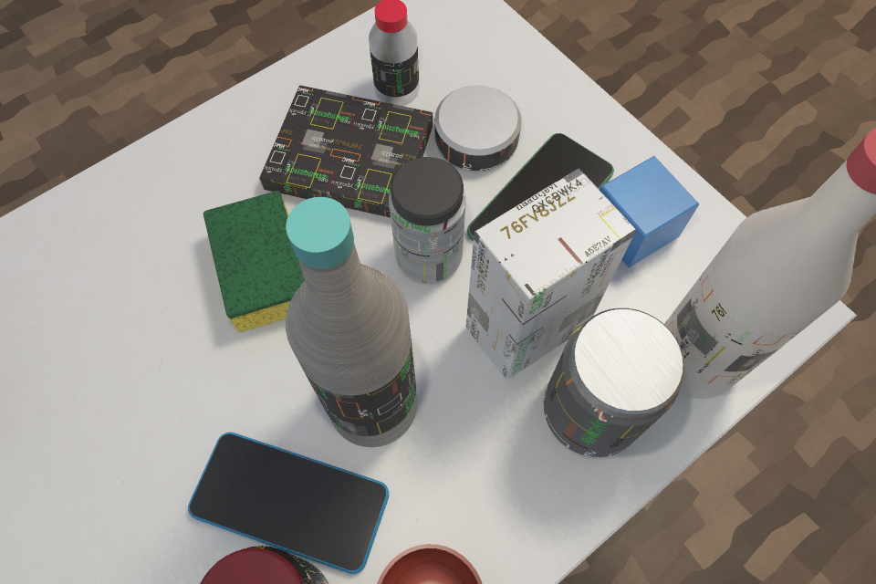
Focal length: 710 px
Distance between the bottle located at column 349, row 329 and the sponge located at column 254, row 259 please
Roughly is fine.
26 cm
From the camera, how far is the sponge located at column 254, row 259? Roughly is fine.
62 cm
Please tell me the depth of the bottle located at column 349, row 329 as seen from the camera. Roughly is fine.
39 cm
